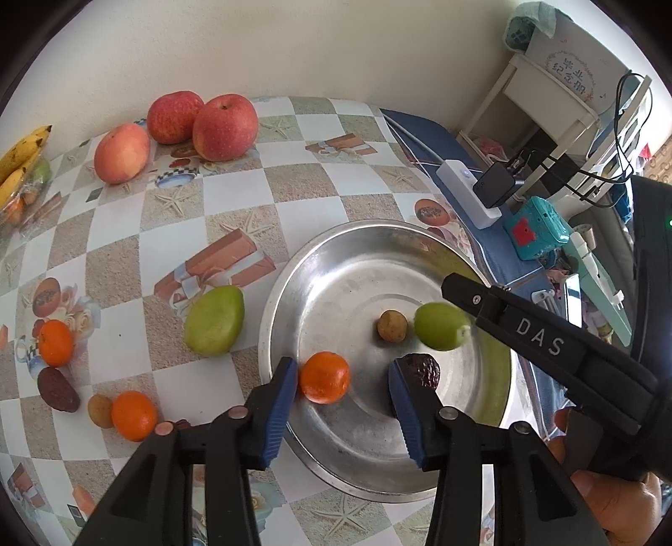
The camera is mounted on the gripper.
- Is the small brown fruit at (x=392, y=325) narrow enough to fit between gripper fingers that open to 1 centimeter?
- no
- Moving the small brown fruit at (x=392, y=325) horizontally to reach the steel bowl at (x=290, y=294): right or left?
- left
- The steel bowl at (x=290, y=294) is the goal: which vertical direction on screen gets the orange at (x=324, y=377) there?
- up
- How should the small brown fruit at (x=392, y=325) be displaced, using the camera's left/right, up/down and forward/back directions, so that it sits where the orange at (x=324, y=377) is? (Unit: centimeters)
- left by 5.0 centimeters, down by 2.8 centimeters and back by 4.1 centimeters
